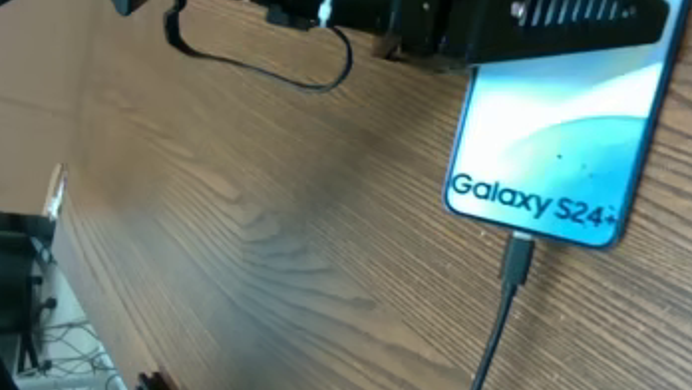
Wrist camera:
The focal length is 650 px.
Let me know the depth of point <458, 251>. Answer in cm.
34.0
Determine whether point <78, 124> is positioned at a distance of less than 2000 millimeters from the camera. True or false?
true
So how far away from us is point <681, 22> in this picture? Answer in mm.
261
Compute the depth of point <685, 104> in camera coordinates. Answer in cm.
25.8
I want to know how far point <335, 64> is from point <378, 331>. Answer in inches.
7.2
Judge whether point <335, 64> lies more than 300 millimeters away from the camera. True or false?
true
